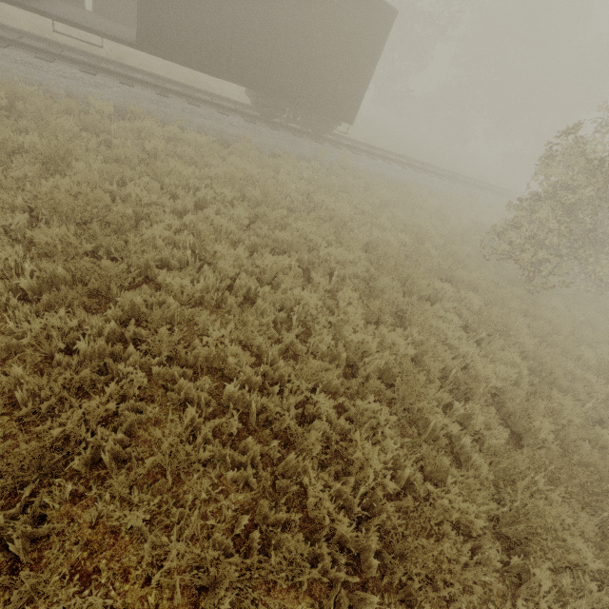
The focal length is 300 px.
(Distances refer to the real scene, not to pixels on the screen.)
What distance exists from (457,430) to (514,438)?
1691 millimetres

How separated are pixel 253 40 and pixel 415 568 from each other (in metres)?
13.2

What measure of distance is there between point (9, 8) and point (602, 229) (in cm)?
2370

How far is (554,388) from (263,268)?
576 cm

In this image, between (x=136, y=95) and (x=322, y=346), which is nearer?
(x=322, y=346)

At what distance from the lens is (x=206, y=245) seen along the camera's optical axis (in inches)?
219

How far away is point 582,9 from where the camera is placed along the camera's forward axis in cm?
2552

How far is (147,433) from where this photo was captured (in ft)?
10.3

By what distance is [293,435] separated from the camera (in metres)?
3.60

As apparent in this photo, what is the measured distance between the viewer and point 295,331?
4.82 meters

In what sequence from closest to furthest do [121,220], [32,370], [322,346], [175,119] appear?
[32,370] → [322,346] → [121,220] → [175,119]

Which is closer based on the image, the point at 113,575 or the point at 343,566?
the point at 113,575

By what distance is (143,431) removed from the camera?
10.7ft

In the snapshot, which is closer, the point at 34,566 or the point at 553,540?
the point at 34,566

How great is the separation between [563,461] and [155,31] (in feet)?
45.3

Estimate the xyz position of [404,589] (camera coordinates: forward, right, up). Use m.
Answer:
(2.82, 0.93, -2.64)

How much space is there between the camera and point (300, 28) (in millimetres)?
9922

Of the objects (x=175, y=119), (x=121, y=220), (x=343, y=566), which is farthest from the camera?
(x=175, y=119)

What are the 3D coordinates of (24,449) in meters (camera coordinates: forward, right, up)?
(2.42, -2.23, -1.16)

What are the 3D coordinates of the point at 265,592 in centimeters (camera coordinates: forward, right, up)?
(267, -34, -253)

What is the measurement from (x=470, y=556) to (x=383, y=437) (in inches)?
60.8

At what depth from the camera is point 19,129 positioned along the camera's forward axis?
21.1ft

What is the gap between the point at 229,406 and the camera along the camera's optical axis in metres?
3.81
